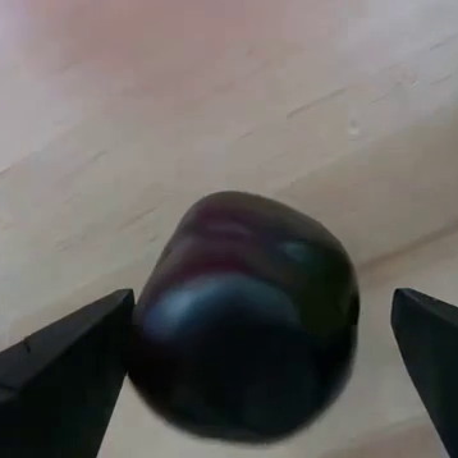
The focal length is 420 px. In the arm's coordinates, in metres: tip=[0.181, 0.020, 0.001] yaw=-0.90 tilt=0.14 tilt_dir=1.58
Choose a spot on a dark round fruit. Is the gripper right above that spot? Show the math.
Dark round fruit: at (244, 333)
Spot straight below the gripper: (266, 303)
Gap right in the image: about -0.004 m
Gap up in the image: about 0.008 m (measured parallel to the ground, though from here the point appears below the landing spot)
Image right, in the arm's axes = (cos(yaw), sin(yaw)) = (cos(-0.90), sin(-0.90)) = (0.622, -0.783)
Image up, in the arm's axes = (-sin(yaw), cos(yaw)) = (0.783, 0.622)
Move = gap right * image right + gap up * image up = -0.004 * (0.622, -0.783) + 0.008 * (0.783, 0.622) = (0.004, 0.008) m
Goal = tip + move = (0.181, 0.020) + (0.004, 0.008) = (0.185, 0.028) m
Distance to move = sqrt(0.004^2 + 0.008^2) = 0.009 m
Lined up (within 0.02 m)? 0.009 < 0.02, so yes
